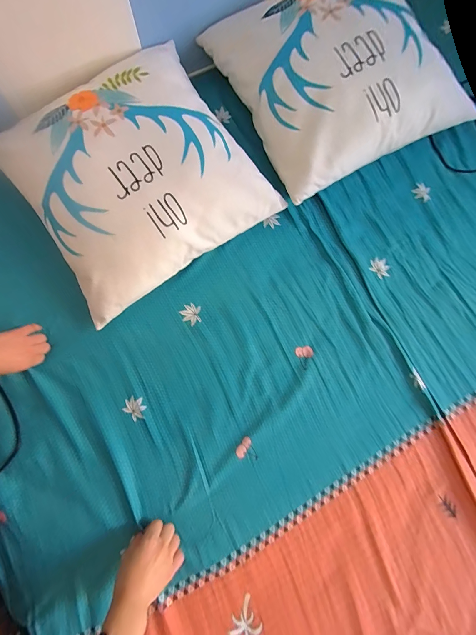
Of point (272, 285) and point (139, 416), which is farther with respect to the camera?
point (272, 285)

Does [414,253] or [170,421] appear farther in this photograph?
[414,253]

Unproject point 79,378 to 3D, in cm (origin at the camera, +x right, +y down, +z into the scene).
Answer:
(-28.1, 10.6, 52.3)

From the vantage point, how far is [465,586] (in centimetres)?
50.0

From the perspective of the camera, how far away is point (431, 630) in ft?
1.604

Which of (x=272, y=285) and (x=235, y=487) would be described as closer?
(x=235, y=487)

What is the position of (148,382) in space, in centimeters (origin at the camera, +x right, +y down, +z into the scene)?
(-16.2, 11.5, 53.7)

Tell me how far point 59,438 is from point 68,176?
1.458 feet

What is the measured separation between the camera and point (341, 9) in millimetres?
528

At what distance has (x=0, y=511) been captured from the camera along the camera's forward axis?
488 millimetres

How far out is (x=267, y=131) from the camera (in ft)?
1.806

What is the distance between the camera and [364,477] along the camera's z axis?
1.718 feet

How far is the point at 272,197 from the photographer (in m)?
0.550

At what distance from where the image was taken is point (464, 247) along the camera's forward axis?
60.9cm

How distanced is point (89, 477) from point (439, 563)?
1.902ft

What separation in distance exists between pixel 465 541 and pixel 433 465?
0.114 m

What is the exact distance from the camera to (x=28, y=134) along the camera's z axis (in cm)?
48.4

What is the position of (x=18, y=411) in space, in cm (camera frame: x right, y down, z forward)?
(-37.5, 15.9, 50.2)

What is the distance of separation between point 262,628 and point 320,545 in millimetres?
143

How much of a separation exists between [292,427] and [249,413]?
0.077 metres

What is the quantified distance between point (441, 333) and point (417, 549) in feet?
1.161
